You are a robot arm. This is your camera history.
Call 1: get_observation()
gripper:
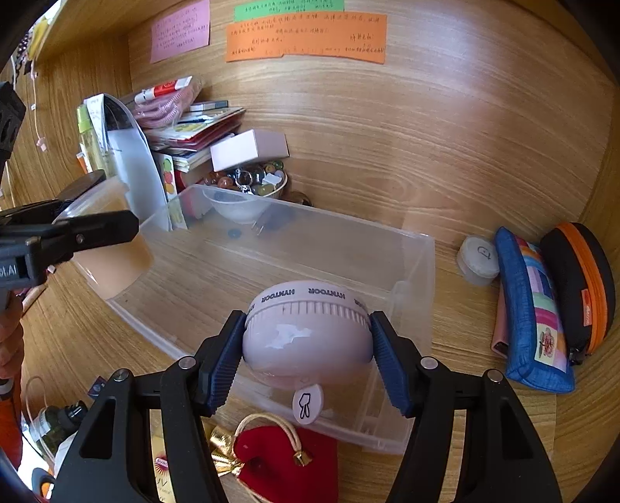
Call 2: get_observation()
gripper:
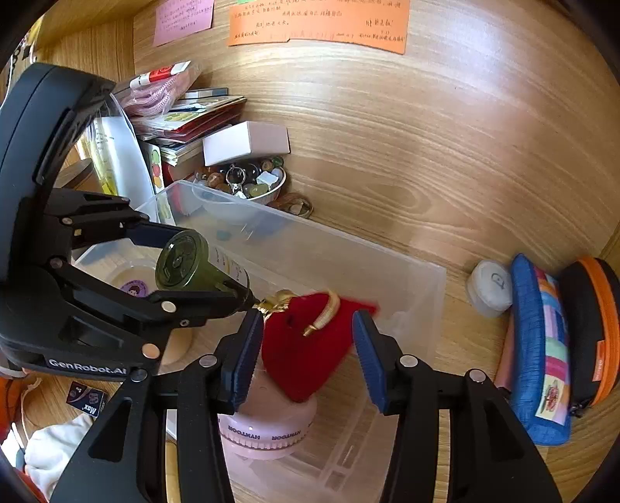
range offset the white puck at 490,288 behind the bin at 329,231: 3.0 cm
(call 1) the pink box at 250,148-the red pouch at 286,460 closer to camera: The red pouch
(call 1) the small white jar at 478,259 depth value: 23.6 cm
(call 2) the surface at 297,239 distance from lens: 19.0 cm
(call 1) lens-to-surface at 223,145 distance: 24.8 cm
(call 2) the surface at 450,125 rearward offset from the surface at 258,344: 7.3 cm
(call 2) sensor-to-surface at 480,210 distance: 20.1 cm
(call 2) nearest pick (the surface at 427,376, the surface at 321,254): The surface at 427,376
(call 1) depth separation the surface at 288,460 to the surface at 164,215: 12.8 cm
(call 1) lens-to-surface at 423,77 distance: 17.5 cm
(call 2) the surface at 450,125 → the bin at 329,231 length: 15.8 cm
